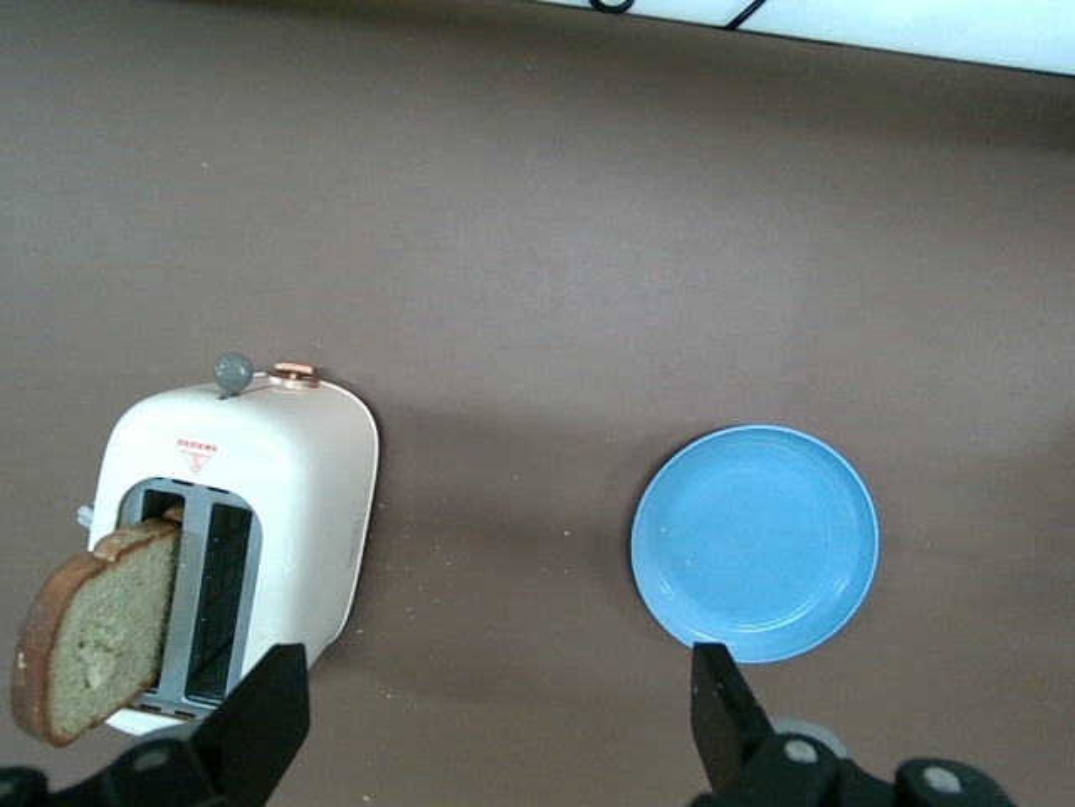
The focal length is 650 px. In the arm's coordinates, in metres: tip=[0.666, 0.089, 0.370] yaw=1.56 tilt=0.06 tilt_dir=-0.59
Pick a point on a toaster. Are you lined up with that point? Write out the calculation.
Toaster: pixel (262, 454)
Going straight down, the gripper lands at: (545, 423)
Error right in the image ≈ -0.160 m
Error up in the image ≈ 0.010 m (as if seen from straight overhead; perspective puts the point's pixel below the landing spot)
Image right, in the arm's axes = (cos(yaw), sin(yaw)) = (cos(1.56), sin(1.56)) = (0.011, 1.000)
Image up, in the arm's axes = (-sin(yaw), cos(yaw)) = (-1.000, 0.011)
Move = error right * image right + error up * image up = -0.160 * (0.011, 1.000) + 0.010 * (-1.000, 0.011) = (-0.012, -0.160) m
New position = tip + move = (0.666, 0.089) + (-0.012, -0.160) = (0.654, -0.071) m
Distance to move = sqrt((-0.012)^2 + (-0.160)^2) = 0.160 m
Lined up (within 0.02 m)? 0.160 >= 0.02, so no
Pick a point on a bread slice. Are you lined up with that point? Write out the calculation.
Bread slice: pixel (91, 639)
Going straight down, the gripper lands at: (545, 423)
Error right in the image ≈ -0.235 m
Error up in the image ≈ -0.078 m
Image right, in the arm's axes = (cos(yaw), sin(yaw)) = (cos(1.56), sin(1.56)) = (0.011, 1.000)
Image up, in the arm's axes = (-sin(yaw), cos(yaw)) = (-1.000, 0.011)
Move = error right * image right + error up * image up = -0.235 * (0.011, 1.000) + (-0.078) * (-1.000, 0.011) = (0.075, -0.236) m
New position = tip + move = (0.666, 0.089) + (0.075, -0.236) = (0.741, -0.147) m
Distance to move = sqrt(0.075^2 + (-0.236)^2) = 0.248 m
Lined up (within 0.02 m)? 0.248 >= 0.02, so no
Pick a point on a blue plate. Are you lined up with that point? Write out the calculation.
Blue plate: pixel (756, 525)
Going straight down, the gripper lands at: (545, 423)
Error right in the image ≈ 0.173 m
Error up in the image ≈ -0.087 m
Image right, in the arm's axes = (cos(yaw), sin(yaw)) = (cos(1.56), sin(1.56)) = (0.011, 1.000)
Image up, in the arm's axes = (-sin(yaw), cos(yaw)) = (-1.000, 0.011)
Move = error right * image right + error up * image up = 0.173 * (0.011, 1.000) + (-0.087) * (-1.000, 0.011) = (0.089, 0.172) m
New position = tip + move = (0.666, 0.089) + (0.089, 0.172) = (0.755, 0.261) m
Distance to move = sqrt(0.089^2 + 0.172^2) = 0.194 m
Lined up (within 0.02 m)? 0.194 >= 0.02, so no
